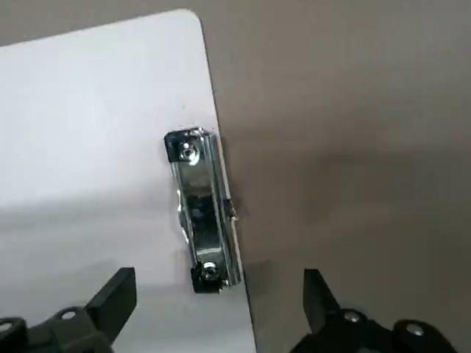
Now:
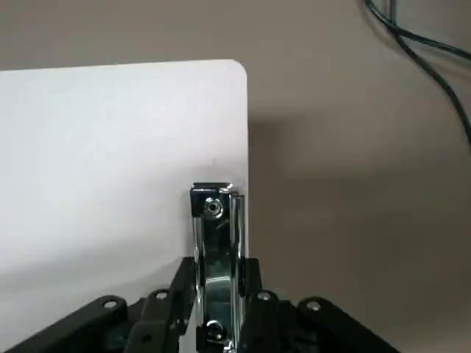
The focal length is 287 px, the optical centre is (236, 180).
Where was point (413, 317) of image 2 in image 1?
out of view
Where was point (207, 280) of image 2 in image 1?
moved
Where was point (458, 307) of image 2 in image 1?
out of view
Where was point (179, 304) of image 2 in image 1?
on the gripper
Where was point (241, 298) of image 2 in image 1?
moved
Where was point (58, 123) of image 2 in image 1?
out of view
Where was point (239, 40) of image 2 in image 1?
out of view
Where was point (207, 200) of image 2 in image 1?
moved
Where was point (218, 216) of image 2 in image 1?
moved
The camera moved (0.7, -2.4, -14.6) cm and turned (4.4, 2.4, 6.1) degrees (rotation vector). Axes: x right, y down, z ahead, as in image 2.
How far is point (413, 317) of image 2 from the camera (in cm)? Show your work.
In image 1: out of view, so can't triangulate
Depth by eye ≈ 32.2 cm
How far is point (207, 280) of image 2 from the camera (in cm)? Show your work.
In image 1: it moved, so can't triangulate
Depth by eye ≈ 14.6 cm
